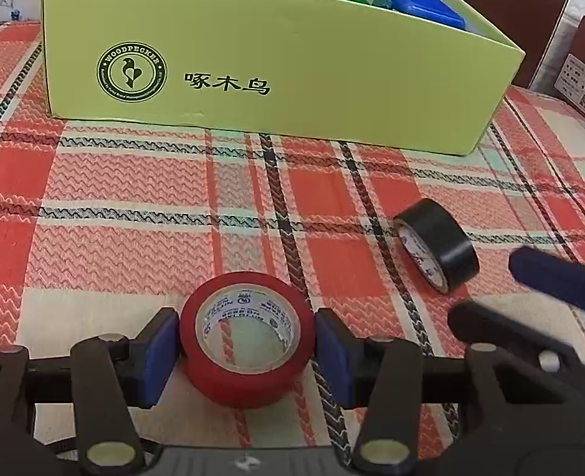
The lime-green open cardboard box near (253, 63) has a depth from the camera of 0.224 metres.
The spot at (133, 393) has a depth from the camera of 0.097 metres.
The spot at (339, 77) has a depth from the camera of 0.240 metres.
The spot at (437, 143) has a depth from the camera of 0.294 metres.
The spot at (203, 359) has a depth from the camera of 0.137 metres.
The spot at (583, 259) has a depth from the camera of 0.275 metres.
